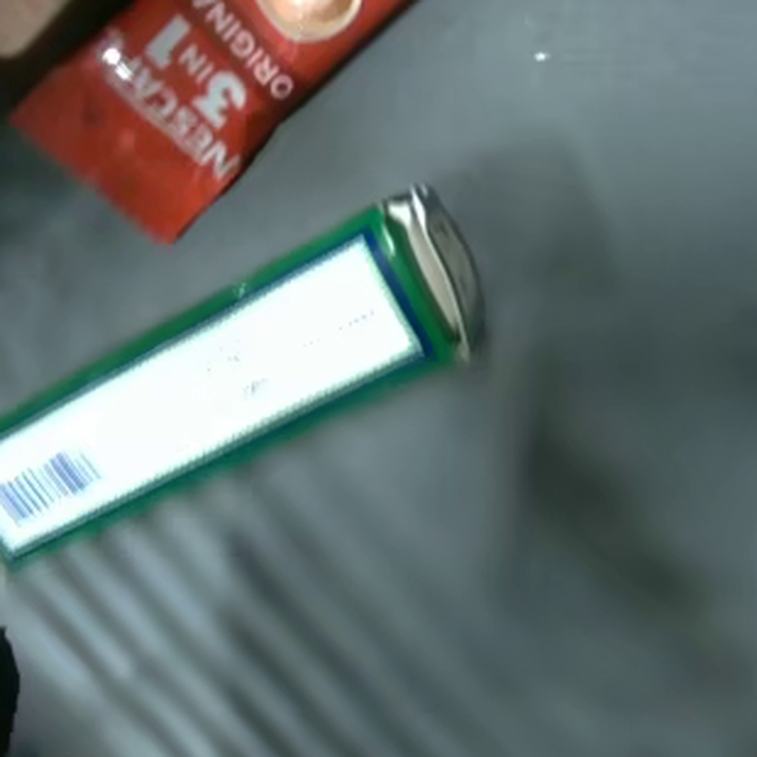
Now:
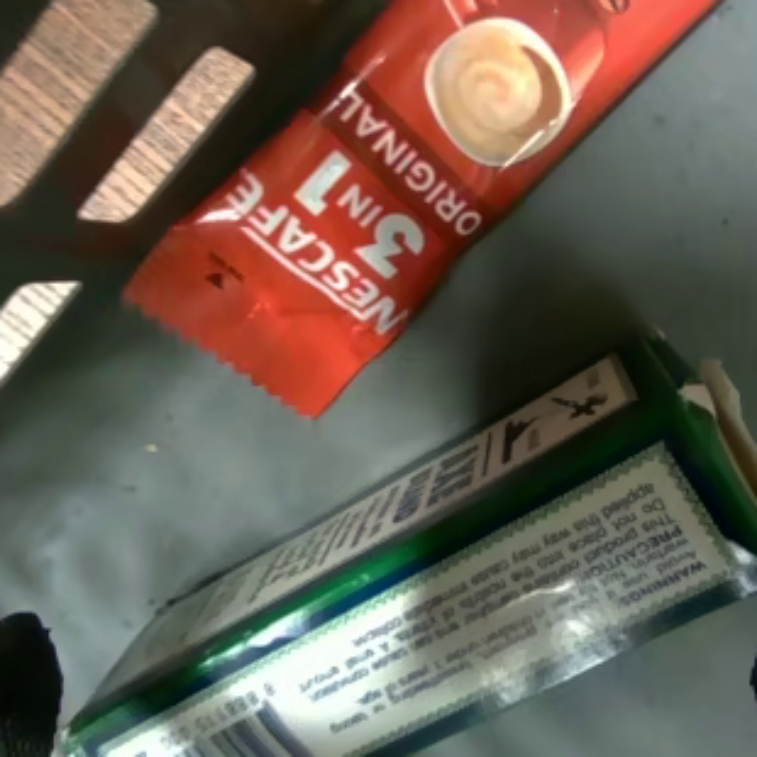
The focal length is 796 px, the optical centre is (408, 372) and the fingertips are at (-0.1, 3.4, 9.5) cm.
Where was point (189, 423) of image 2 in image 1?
[71, 245]
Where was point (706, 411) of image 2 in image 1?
[403, 221]
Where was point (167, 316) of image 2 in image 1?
[46, 141]
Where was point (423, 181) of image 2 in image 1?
[245, 48]
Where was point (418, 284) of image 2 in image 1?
[243, 136]
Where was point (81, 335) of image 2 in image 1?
out of view
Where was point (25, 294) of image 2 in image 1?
out of view
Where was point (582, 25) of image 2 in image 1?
out of view
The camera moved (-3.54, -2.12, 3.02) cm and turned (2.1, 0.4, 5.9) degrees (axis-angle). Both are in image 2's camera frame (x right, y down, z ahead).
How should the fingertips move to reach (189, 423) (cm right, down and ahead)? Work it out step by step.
Same point in image 1: (71, 245)
Lens distortion: small
With the camera's turn undone = (71, 245) rotated by (-2.1, -0.4, -5.9) degrees = (56, 310)
Parallax in x = 56 - 189 = -133 px
Pixels from centre = 56 - 408 = -352 px
Depth = (focal length × move right - pixels from centre × move ahead) / parallax = (796 × (-3.54) - (-352) × 3.02) / (-133) = (-2817.84 - (-1063.04)) / (-133) = -1754.8 / (-133) = 13.2 cm
Right of the camera = (x - centre x) × depth / focal length = (189 - 408) × 13.2 / 796 = -3.6 cm
Down from the camera = (y - centre y) × depth / focal length = (423 - 372) × 13.2 / 796 = 0.8 cm
Offset = (right, down, depth) - fingertips = (-3.6, 0.8, 13.2) - (-0.1, 3.4, 9.5) = (-3.5, -2.6, 3.7) cm
Between the fingers? no
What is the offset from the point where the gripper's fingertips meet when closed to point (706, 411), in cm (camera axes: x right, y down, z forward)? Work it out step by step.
Same point in image 1: (403, 221)
Lens distortion: small
With the camera's turn undone = (403, 221) rotated by (-2.1, -0.4, -5.9) degrees = (384, 253)
Parallax in x = 384 - 706 = -322 px
Pixels from centre = 384 - 408 = -24 px
Depth = (focal length × move right - pixels from centre × move ahead) / parallax = (796 × (-3.54) - (-24) × 3.02) / (-322) = (-2817.84 - (-72.48)) / (-322) = -2745.36 / (-322) = 8.5 cm
Right of the camera = (x - centre x) × depth / focal length = (706 - 408) × 8.5 / 796 = 3.2 cm
Down from the camera = (y - centre y) × depth / focal length = (411 - 372) × 8.5 / 796 = 0.4 cm
Offset = (right, down, depth) - fingertips = (3.2, 0.4, 8.5) - (-0.1, 3.4, 9.5) = (3.3, -3.0, -1.0) cm
Between the fingers? no
